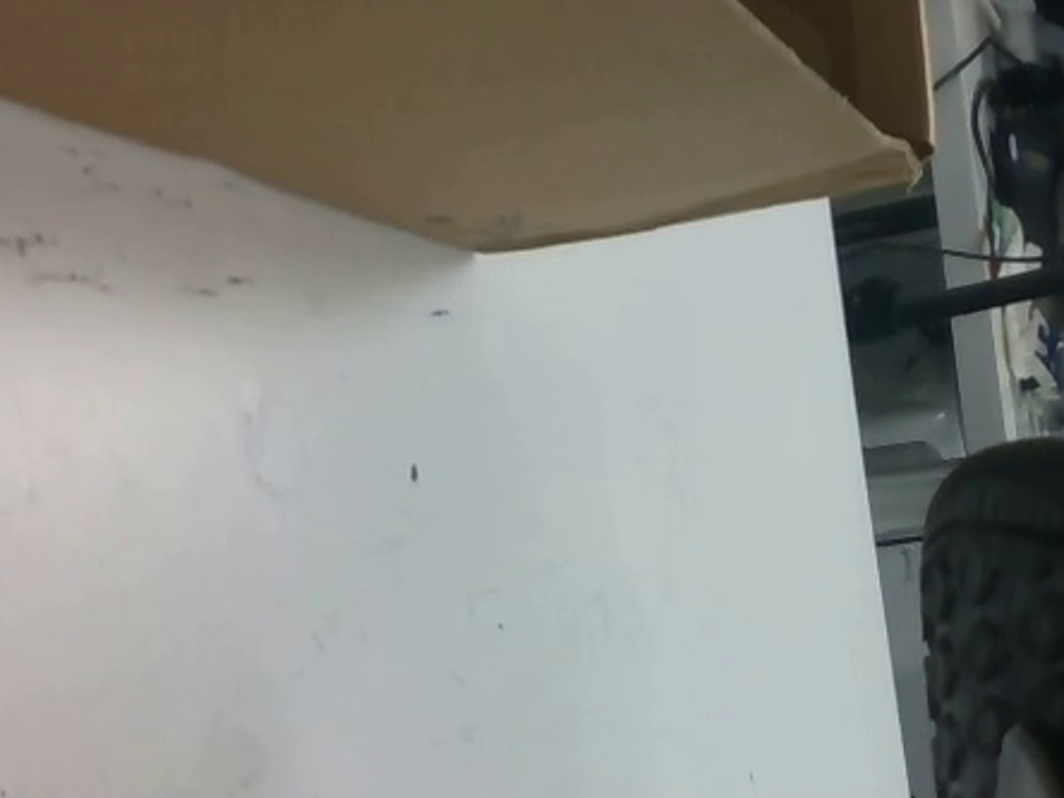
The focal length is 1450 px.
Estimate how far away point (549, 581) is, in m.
0.418
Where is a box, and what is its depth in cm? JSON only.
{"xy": [468, 92], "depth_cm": 26.1}
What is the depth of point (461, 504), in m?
0.379
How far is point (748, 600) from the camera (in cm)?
56.5
